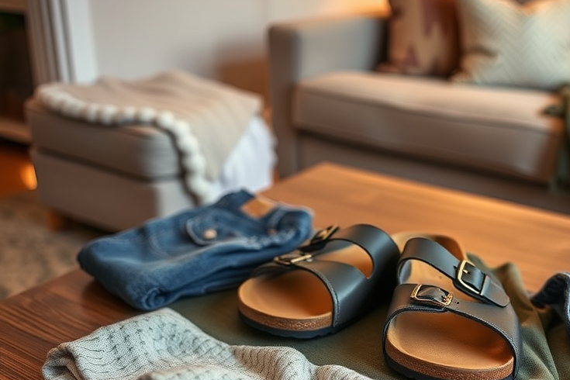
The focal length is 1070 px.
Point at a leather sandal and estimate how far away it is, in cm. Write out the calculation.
Pixel: (320, 282)
Opposite edges: (240, 317), (398, 249)
Span in pixels = √((398 − 240)² + (317 − 249)²) = 172 px
Actual span ≈ 15.8 cm
Depth = focal length × actual span ÷ span in pixels = 1070 × 15.8 ÷ 172 = 98.3 cm
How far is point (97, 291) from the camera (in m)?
1.020
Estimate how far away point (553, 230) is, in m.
1.178
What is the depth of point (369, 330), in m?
0.974
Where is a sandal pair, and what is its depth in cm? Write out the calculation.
Pixel: (421, 307)
Opposite edges: (259, 267), (519, 336)
Span in pixels = √((519 − 259)² + (336 − 267)²) = 269 px
Actual span ≈ 24.1 cm
Depth = focal length × actual span ÷ span in pixels = 1070 × 24.1 ÷ 269 = 95.9 cm
